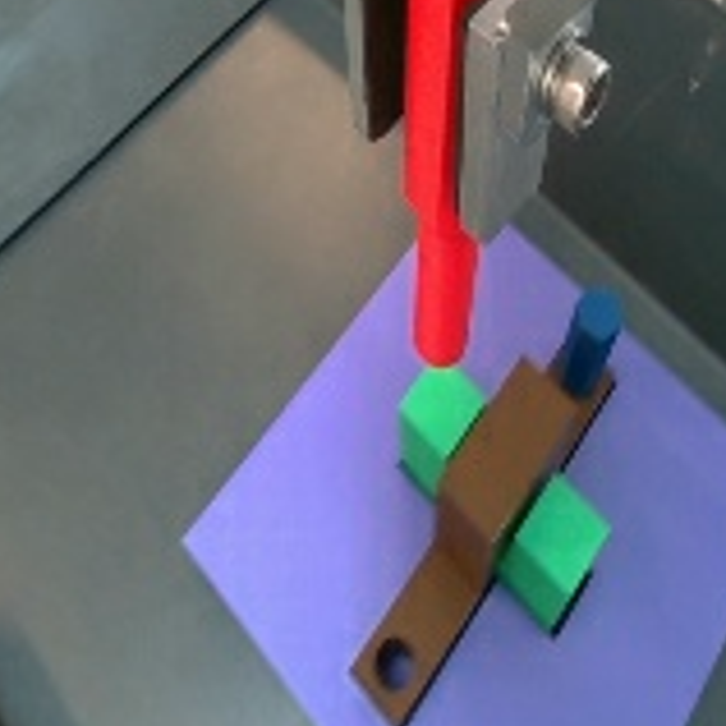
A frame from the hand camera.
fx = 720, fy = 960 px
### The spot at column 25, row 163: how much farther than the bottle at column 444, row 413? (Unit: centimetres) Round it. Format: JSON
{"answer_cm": null}

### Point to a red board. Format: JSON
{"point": null}

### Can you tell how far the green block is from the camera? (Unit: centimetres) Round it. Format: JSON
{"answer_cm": 32}

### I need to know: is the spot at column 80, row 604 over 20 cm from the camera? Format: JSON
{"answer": true}

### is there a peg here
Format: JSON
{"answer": true}

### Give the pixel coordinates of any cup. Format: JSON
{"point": null}

